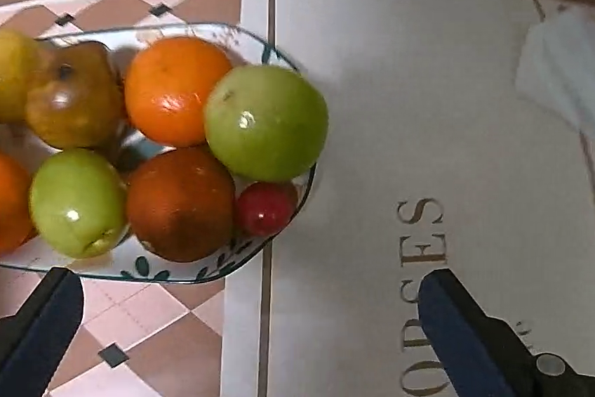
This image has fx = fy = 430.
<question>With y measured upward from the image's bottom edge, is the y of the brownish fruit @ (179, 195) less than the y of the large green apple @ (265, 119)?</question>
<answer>yes</answer>
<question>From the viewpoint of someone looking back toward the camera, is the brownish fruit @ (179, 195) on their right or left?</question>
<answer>right</answer>
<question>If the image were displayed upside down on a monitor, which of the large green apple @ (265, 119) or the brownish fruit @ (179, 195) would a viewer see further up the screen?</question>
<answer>the brownish fruit</answer>
